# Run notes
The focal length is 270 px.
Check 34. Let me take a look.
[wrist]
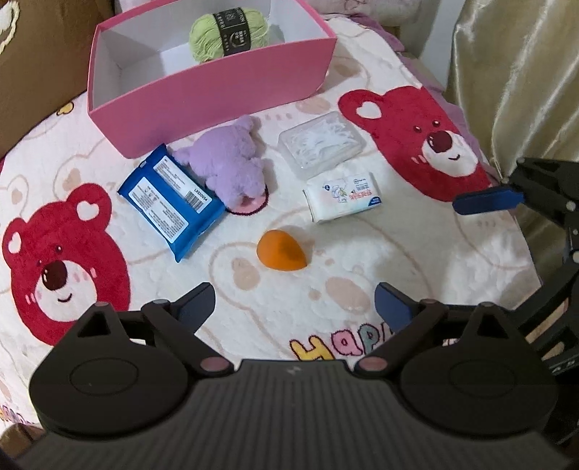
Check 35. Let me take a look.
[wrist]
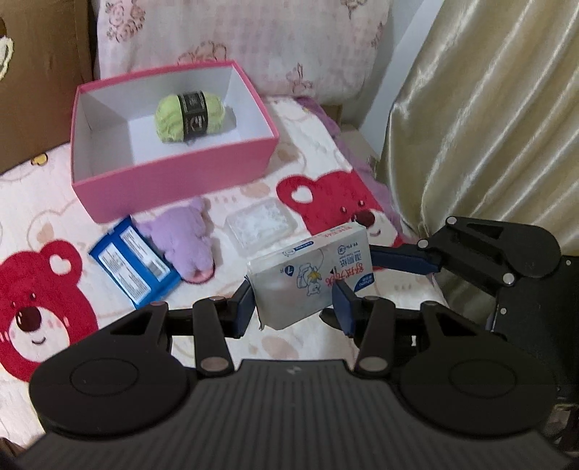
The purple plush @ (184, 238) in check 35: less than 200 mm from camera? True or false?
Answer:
False.
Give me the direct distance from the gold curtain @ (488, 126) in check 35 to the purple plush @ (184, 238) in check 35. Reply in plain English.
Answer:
The gold curtain @ (488, 126) in check 35 and the purple plush @ (184, 238) in check 35 sit about 729 mm from each other.
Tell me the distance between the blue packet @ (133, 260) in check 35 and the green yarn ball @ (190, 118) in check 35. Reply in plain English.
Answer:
The direct distance between the blue packet @ (133, 260) in check 35 and the green yarn ball @ (190, 118) in check 35 works out to 236 mm.
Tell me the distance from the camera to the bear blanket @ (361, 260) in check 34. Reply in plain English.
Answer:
The image puts the bear blanket @ (361, 260) in check 34 at a depth of 304 mm.
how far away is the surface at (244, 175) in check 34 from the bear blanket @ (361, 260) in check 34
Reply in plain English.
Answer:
The bear blanket @ (361, 260) in check 34 and the surface at (244, 175) in check 34 are 163 mm apart.
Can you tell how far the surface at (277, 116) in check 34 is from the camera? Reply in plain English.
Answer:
Relative to the camera, the surface at (277, 116) in check 34 sits at a depth of 344 mm.
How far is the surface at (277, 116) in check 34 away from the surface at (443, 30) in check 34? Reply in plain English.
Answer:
Measured in 3D, the distance from the surface at (277, 116) in check 34 to the surface at (443, 30) in check 34 is 723 mm.
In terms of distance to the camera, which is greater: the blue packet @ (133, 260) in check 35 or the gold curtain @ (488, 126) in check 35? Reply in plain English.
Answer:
Seen from the camera, of the blue packet @ (133, 260) in check 35 and the gold curtain @ (488, 126) in check 35 the further one is the gold curtain.
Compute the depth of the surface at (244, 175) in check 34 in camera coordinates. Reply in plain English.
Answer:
The camera sees the surface at (244, 175) in check 34 at a depth of 291 mm.
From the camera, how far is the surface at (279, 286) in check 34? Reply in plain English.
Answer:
Judging by eye, the surface at (279, 286) in check 34 is 287 mm from the camera.
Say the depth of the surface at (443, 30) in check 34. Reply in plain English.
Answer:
The camera is separated from the surface at (443, 30) in check 34 by 577 mm.
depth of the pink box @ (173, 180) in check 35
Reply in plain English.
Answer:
The image puts the pink box @ (173, 180) in check 35 at a depth of 336 mm.
